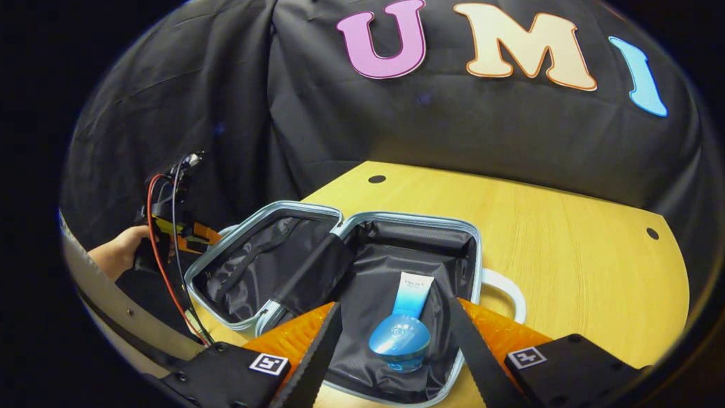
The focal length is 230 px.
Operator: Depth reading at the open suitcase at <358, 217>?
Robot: Maybe 15.6 inches.
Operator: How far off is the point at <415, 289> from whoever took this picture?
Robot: It's roughly 10.7 inches from the lens.
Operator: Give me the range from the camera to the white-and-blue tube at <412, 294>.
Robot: The white-and-blue tube at <412, 294> sits about 10.6 inches away.
